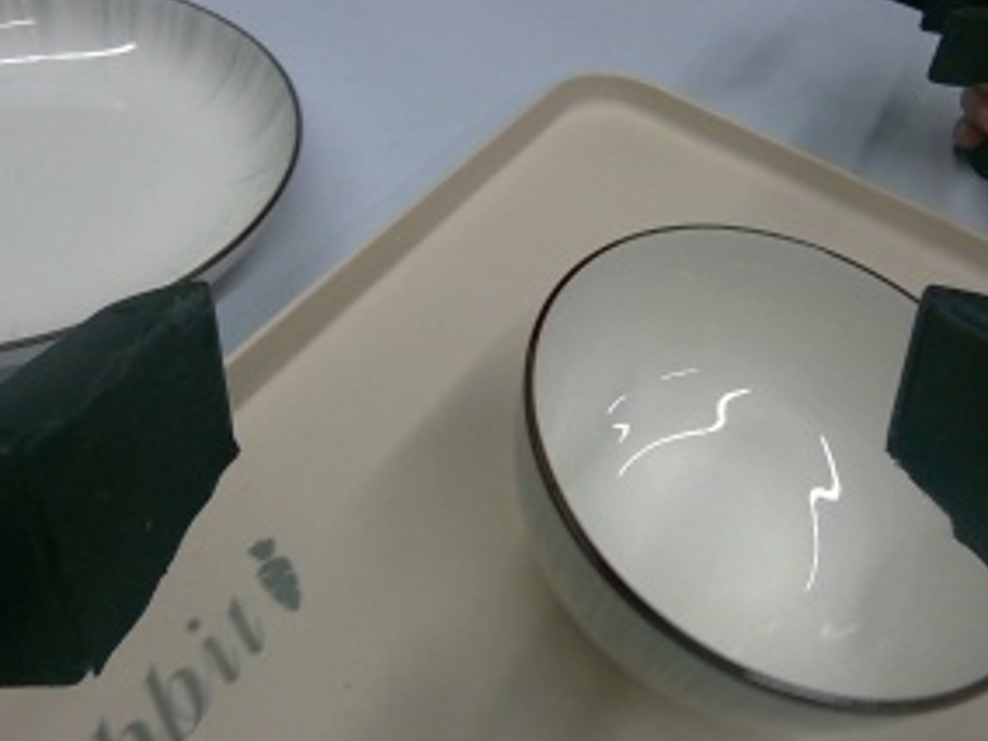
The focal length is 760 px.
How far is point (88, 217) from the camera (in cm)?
24.5
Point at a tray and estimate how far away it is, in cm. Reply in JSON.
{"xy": [356, 641], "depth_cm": 17.8}
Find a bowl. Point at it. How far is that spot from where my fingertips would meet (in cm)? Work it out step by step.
Where the fingertips would meet: pixel (541, 322), depth ≈ 10.8 cm
Bowl: pixel (756, 561), depth ≈ 20.1 cm
Ahead = object depth - fingertip depth = 20.1 - 10.8 = 9.3 cm
Right of the fingertips ≈ 6.1 cm
Down from the fingertips ≈ 6.0 cm
Distance = sqrt(ahead^2 + right^2 + down^2) = sqrt(9.3^2 + 6.1^2 + 6.0^2) = 12.6 cm
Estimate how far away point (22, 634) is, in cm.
6.1
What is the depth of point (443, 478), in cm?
20.8
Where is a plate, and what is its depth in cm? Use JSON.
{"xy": [40, 123], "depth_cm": 26.8}
